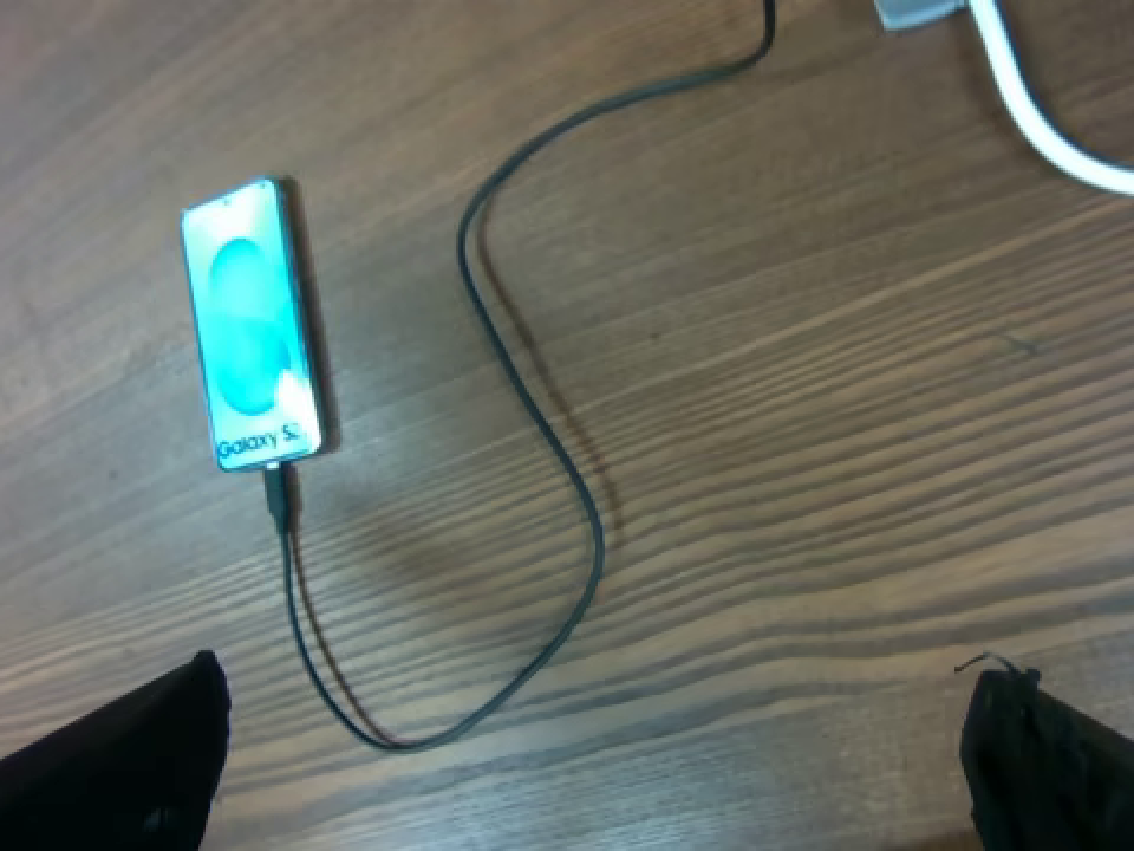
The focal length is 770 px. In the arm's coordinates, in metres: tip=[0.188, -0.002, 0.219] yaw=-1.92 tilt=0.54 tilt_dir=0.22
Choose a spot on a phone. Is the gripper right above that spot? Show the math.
Phone: at (235, 228)
Spot straight below the gripper: (771, 518)
Offset right in the image ≈ -0.277 m
Offset up in the image ≈ 0.142 m
Image right, in the arm's axes = (cos(yaw), sin(yaw)) = (cos(-1.92), sin(-1.92)) = (-0.342, -0.940)
Image up, in the arm's axes = (-sin(yaw), cos(yaw)) = (0.940, -0.342)
Move = offset right · image right + offset up · image up = -0.277 · (-0.342, -0.940) + 0.142 · (0.940, -0.342) = (0.228, 0.212) m
Target = tip + move = (0.188, -0.002) + (0.228, 0.212) = (0.416, 0.210) m
Length of the move = √(0.228² + 0.212²) = 0.311 m
Lined up (within 0.02 m)? 0.311 ≥ 0.02, so no
